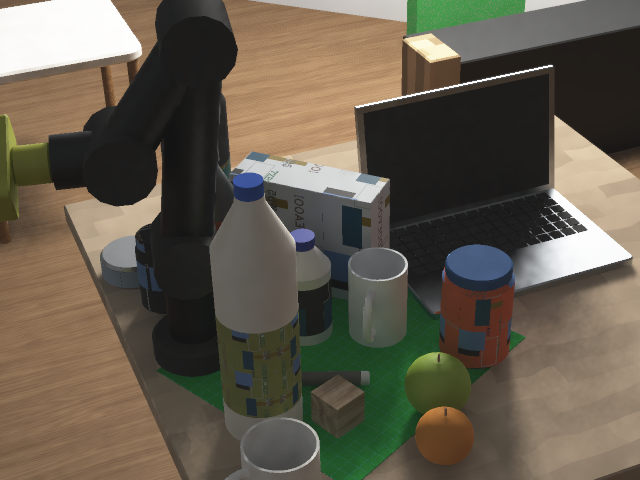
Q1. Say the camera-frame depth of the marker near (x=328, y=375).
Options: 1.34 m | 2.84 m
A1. 1.34 m

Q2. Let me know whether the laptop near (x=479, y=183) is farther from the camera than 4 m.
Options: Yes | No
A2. No

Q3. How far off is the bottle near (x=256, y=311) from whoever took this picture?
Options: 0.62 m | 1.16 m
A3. 1.16 m

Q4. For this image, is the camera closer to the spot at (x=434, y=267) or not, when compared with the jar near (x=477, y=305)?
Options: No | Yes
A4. No

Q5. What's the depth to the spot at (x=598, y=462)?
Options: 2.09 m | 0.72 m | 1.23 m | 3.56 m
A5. 1.23 m

